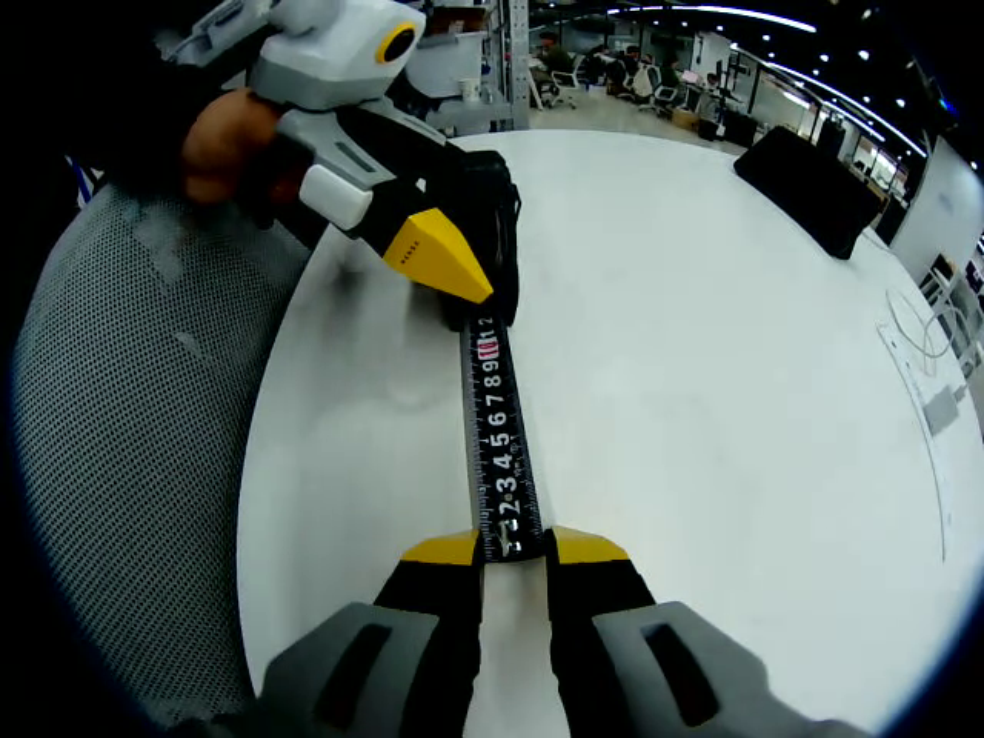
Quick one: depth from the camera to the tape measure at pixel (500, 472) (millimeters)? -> 126
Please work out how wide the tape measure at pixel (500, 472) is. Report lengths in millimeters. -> 24
